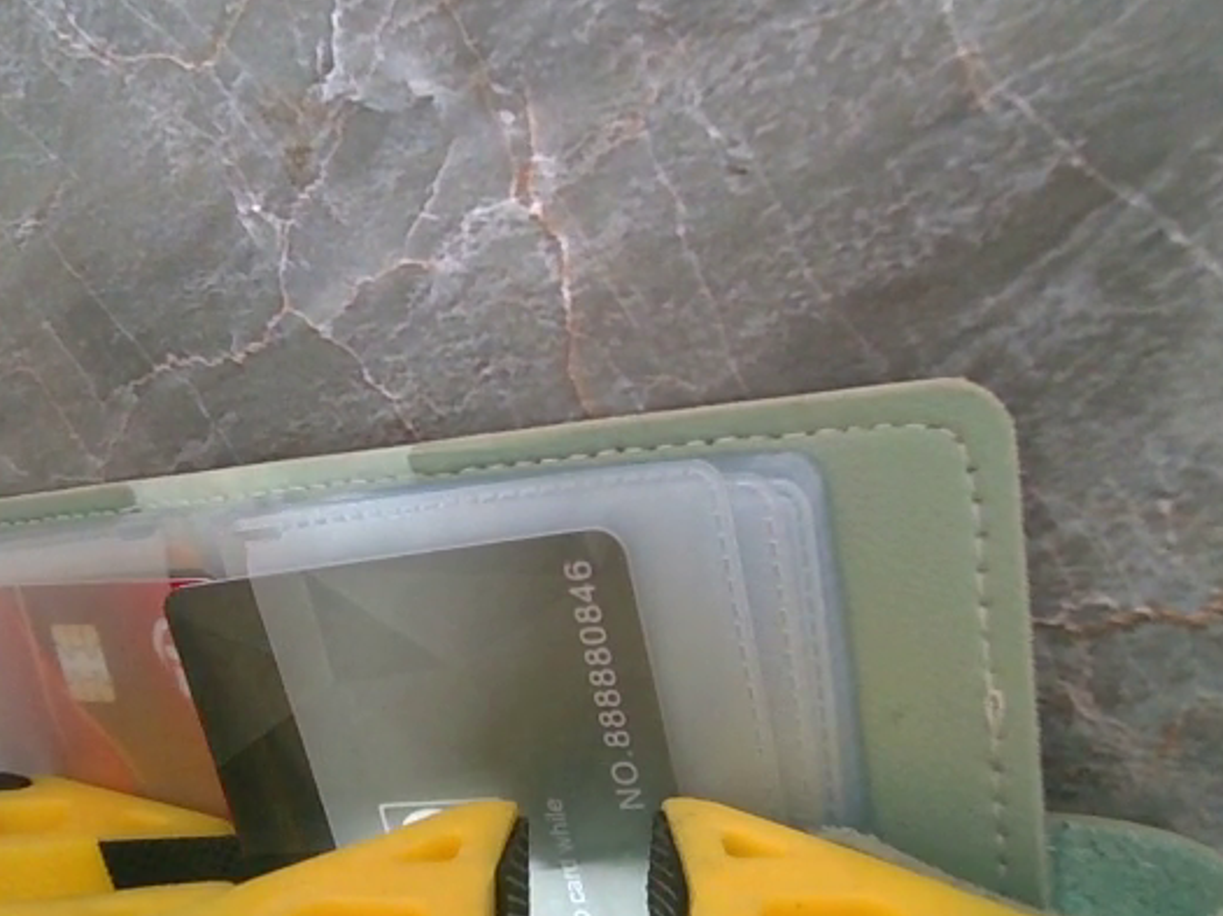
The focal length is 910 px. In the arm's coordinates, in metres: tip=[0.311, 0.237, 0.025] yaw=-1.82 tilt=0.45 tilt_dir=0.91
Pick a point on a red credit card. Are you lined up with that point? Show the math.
Red credit card: pixel (64, 672)
Where the gripper would land: (595, 834)
Error right in the picture ≈ -0.078 m
Error up in the picture ≈ 0.003 m
Picture right, in the arm's axes = (cos(yaw), sin(yaw)) = (cos(-1.82), sin(-1.82)) = (-0.247, -0.969)
Picture up, in the arm's axes = (-sin(yaw), cos(yaw)) = (0.969, -0.247)
Move = error right × picture right + error up × picture up = -0.078 × (-0.247, -0.969) + 0.003 × (0.969, -0.247) = (0.022, 0.075) m
New position = tip + move = (0.311, 0.237) + (0.022, 0.075) = (0.333, 0.312) m
Distance to move = √(0.022² + 0.075²) = 0.078 m
Lined up (within 0.02 m)? 0.078 ≥ 0.02, so no
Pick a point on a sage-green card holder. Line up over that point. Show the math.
Sage-green card holder: pixel (914, 458)
Where the gripper would land: (595, 834)
Error right in the picture ≈ 0.027 m
Error up in the picture ≈ 0.041 m
Picture right, in the arm's axes = (cos(yaw), sin(yaw)) = (cos(-1.82), sin(-1.82)) = (-0.247, -0.969)
Picture up, in the arm's axes = (-sin(yaw), cos(yaw)) = (0.969, -0.247)
Move = error right × picture right + error up × picture up = 0.027 × (-0.247, -0.969) + 0.041 × (0.969, -0.247) = (0.033, -0.036) m
New position = tip + move = (0.311, 0.237) + (0.033, -0.036) = (0.344, 0.201) m
Distance to move = √(0.033² + (-0.036)²) = 0.049 m
Lined up before the move (within 0.02 m)? 0.049 ≥ 0.02, so no
